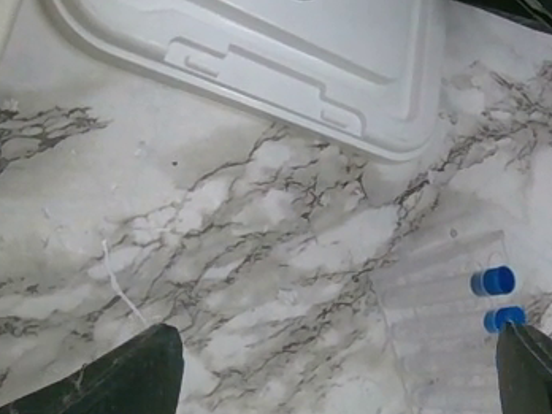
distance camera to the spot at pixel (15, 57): 11.9 inches
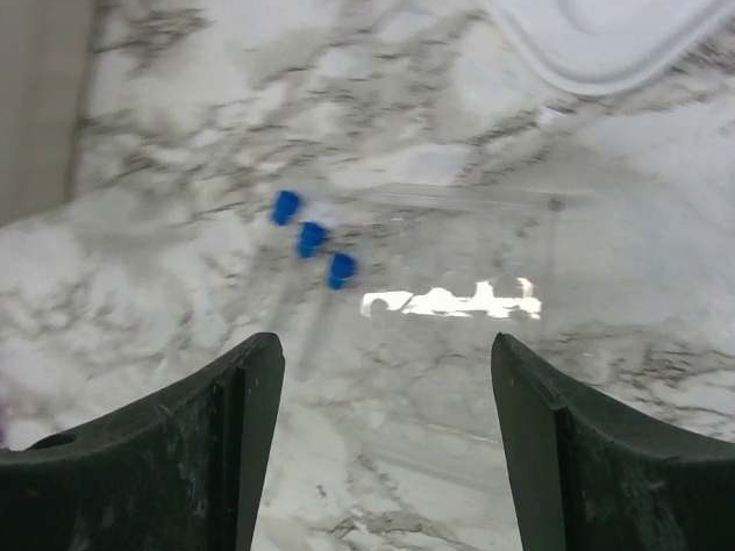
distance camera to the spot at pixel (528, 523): 4.1 inches
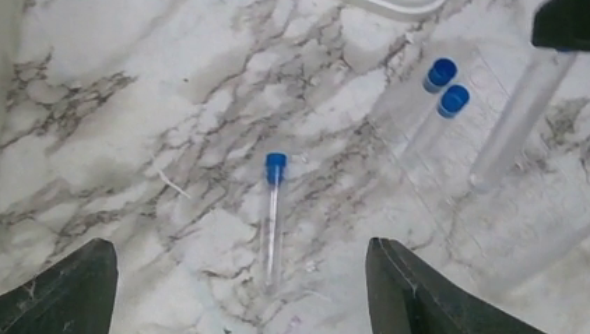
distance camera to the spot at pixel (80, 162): 14.2 inches
